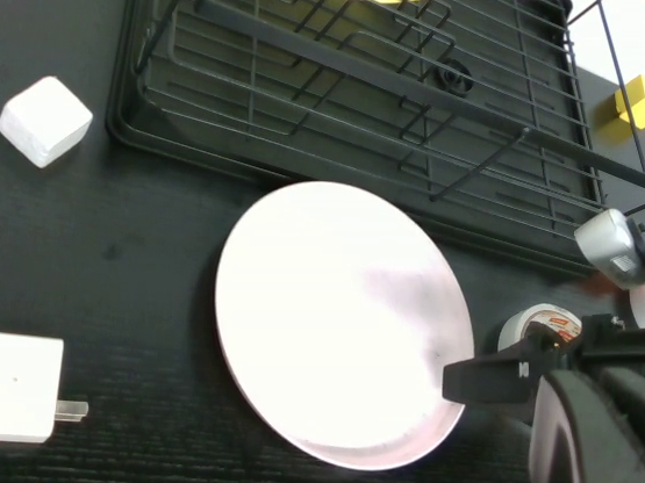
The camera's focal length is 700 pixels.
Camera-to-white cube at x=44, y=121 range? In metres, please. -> 0.407 m
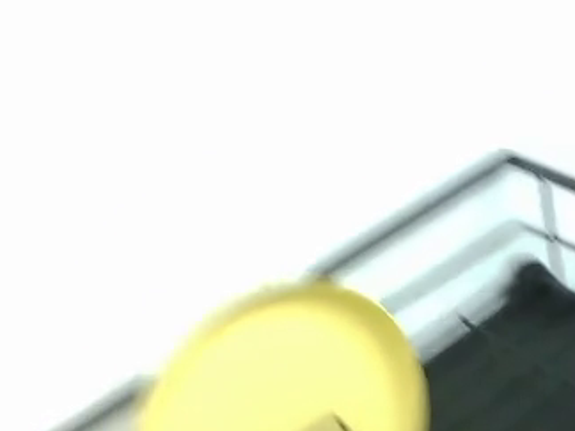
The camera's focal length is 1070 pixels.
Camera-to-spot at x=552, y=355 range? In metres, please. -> 0.782 m
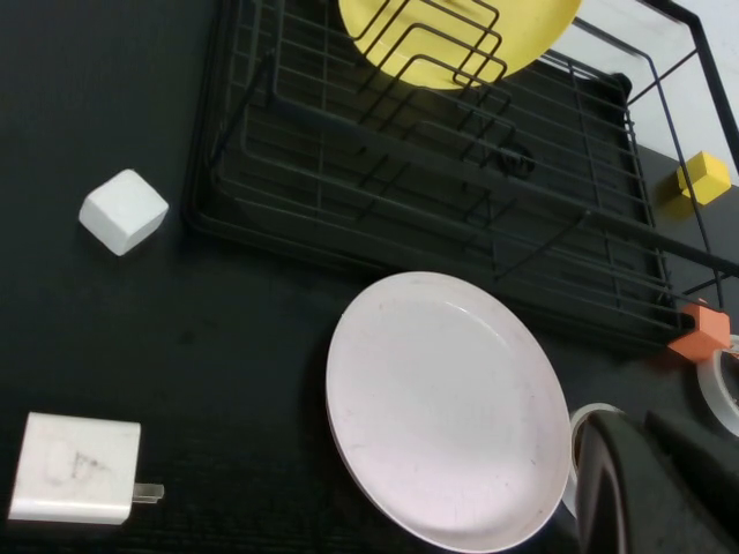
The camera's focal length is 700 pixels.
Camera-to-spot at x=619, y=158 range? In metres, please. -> 0.756 m
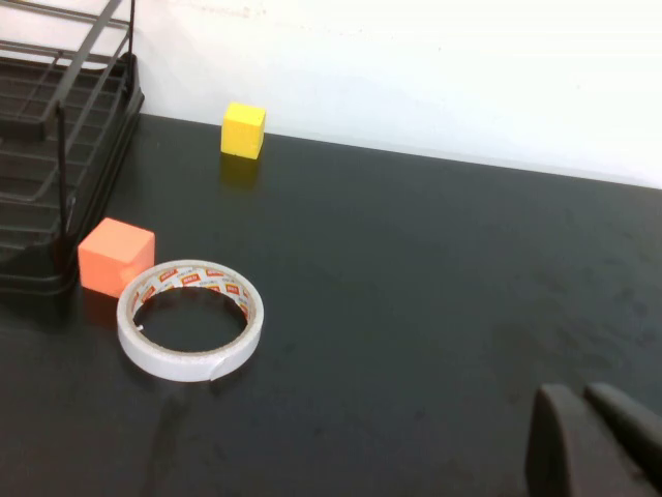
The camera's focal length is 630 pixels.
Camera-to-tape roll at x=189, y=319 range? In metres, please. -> 0.433 m
